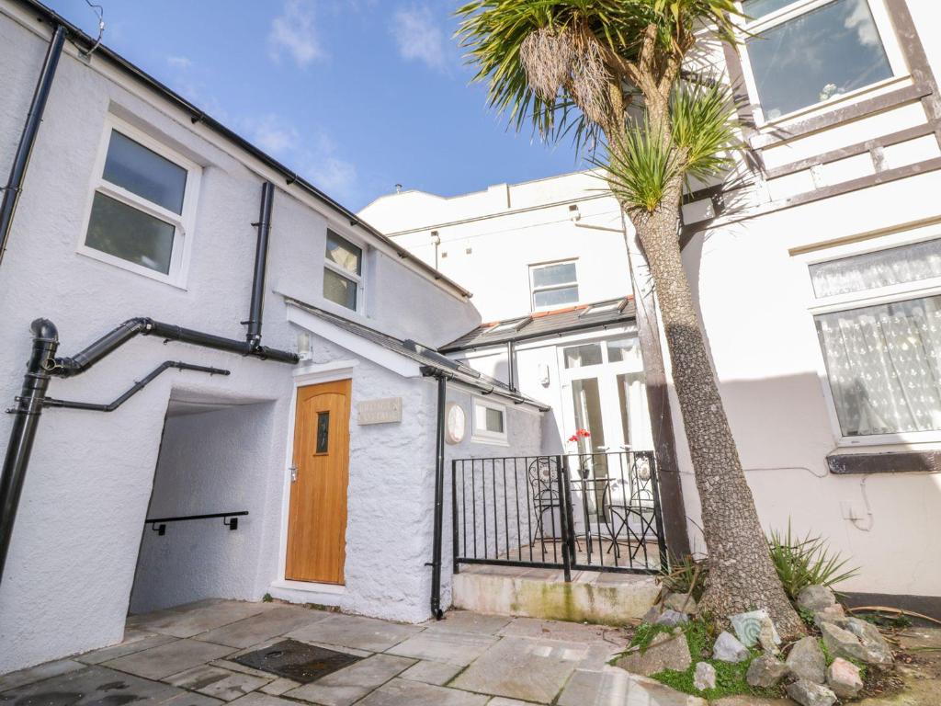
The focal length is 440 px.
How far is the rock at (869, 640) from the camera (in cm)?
271.7
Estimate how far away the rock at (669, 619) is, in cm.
324.4
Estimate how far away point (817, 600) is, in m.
3.107
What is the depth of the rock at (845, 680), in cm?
241.6
